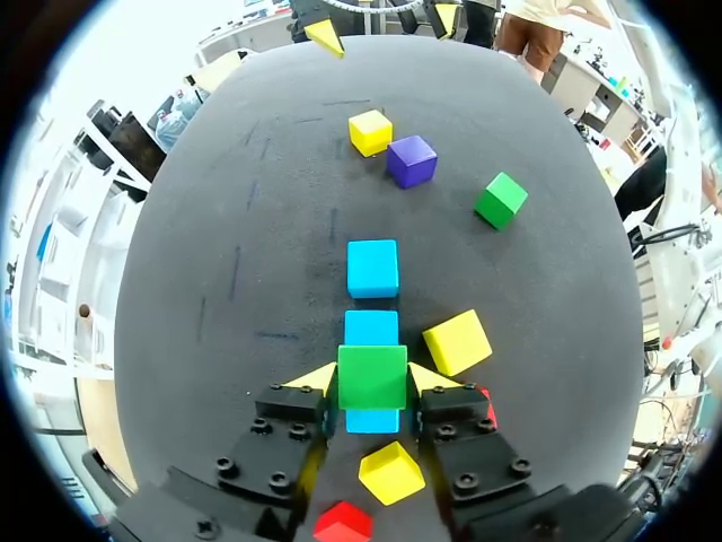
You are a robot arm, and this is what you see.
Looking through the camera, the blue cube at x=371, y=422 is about 11.6 centimetres away.
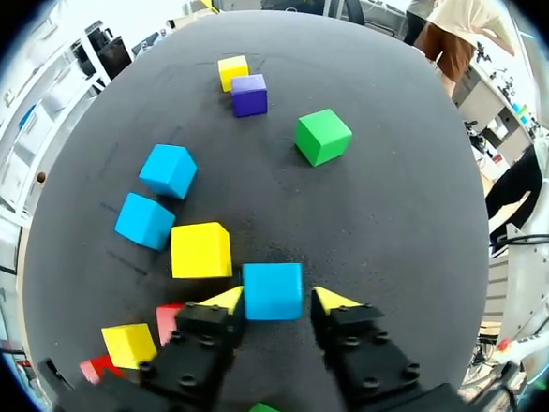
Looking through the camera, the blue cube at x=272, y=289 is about 9.5 centimetres away.
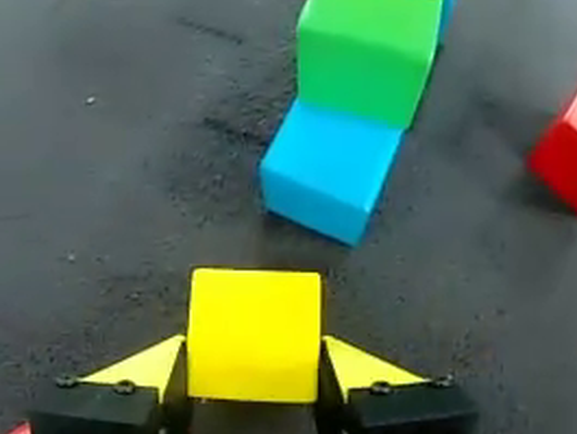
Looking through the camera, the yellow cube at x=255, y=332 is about 10.1 centimetres away.
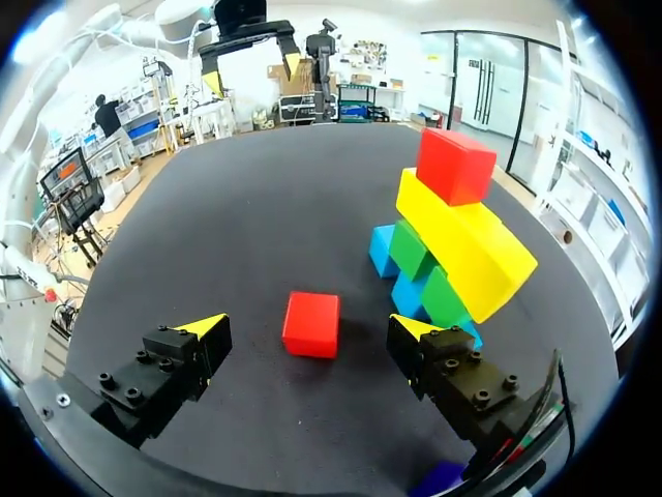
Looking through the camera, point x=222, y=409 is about 9.5 centimetres away.
